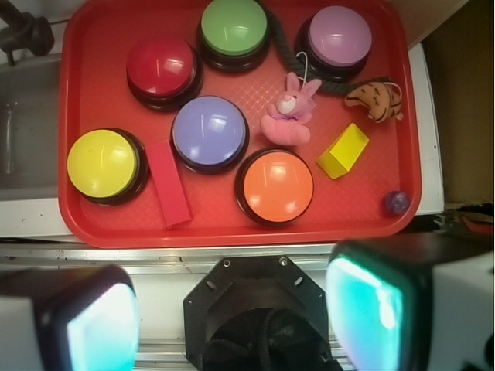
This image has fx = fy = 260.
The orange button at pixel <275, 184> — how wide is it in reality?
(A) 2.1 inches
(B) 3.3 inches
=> B
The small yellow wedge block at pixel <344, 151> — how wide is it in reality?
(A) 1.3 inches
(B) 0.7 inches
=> A
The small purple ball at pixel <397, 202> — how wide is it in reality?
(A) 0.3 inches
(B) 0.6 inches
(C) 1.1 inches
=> C
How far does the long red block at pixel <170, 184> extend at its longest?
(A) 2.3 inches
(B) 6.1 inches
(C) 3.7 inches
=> C
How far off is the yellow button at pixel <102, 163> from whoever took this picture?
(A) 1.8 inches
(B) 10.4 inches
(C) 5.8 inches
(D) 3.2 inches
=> B
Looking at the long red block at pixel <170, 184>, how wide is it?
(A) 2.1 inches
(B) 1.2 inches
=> B
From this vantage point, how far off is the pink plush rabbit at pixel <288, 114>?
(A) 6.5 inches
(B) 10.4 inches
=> B
